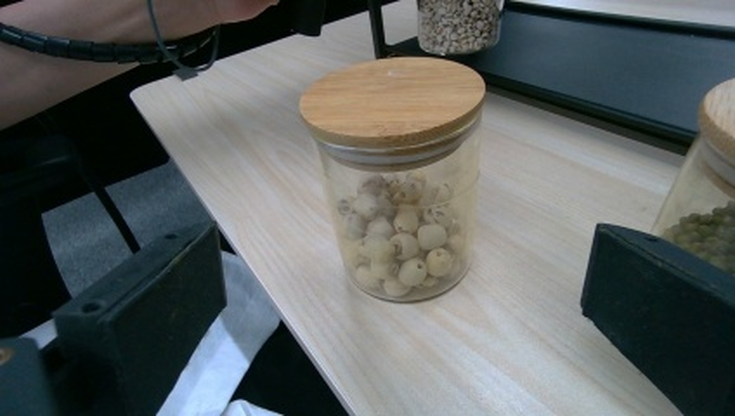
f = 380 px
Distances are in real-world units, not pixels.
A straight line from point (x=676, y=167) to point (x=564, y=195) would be 73 millimetres long.
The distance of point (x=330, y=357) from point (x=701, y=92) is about 322 millimetres.
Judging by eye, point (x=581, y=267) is 176 millimetres from the camera.
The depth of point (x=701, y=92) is 275 millimetres.
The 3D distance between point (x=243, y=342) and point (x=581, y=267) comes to 162 millimetres.
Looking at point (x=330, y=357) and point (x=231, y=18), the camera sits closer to point (x=330, y=357).
